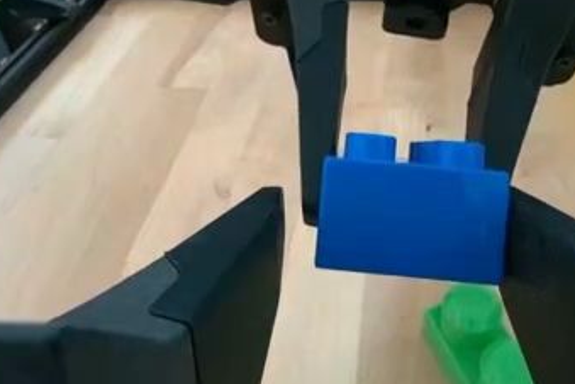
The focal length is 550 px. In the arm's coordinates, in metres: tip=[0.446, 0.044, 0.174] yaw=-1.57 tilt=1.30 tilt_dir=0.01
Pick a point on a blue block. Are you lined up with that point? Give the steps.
Blue block: at (414, 213)
Where the gripper would land if it went straight down: (384, 219)
Error right in the picture ≈ 0.005 m
Error up in the picture ≈ -0.008 m
Picture right, in the arm's axes = (cos(yaw), sin(yaw)) = (cos(-1.57), sin(-1.57)) = (0.001, -1.000)
Picture up, in the arm's axes = (-sin(yaw), cos(yaw)) = (1.000, 0.001)
Move = error right × picture right + error up × picture up = 0.005 × (0.001, -1.000) + (-0.008) × (1.000, 0.001) = (-0.008, -0.005) m
New position = tip + move = (0.446, 0.044) + (-0.008, -0.005) = (0.438, 0.039) m
Distance to move = √((-0.008)² + (-0.005)²) = 0.009 m
Lined up (within 0.02 m)? 0.009 < 0.02, so yes
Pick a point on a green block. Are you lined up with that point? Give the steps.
Green block: at (477, 354)
Where the gripper would land if it went straight down: (384, 219)
Error right in the picture ≈ 0.047 m
Error up in the picture ≈ 0.060 m (as if seen from straight overhead; perspective puts the point's pixel below the landing spot)
Picture right, in the arm's axes = (cos(yaw), sin(yaw)) = (cos(-1.57), sin(-1.57)) = (0.001, -1.000)
Picture up, in the arm's axes = (-sin(yaw), cos(yaw)) = (1.000, 0.001)
Move = error right × picture right + error up × picture up = 0.047 × (0.001, -1.000) + 0.060 × (1.000, 0.001) = (0.060, -0.047) m
New position = tip + move = (0.446, 0.044) + (0.060, -0.047) = (0.506, -0.003) m
Distance to move = √(0.060² + (-0.047)²) = 0.076 m
Lined up (within 0.02 m)? 0.076 ≥ 0.02, so no
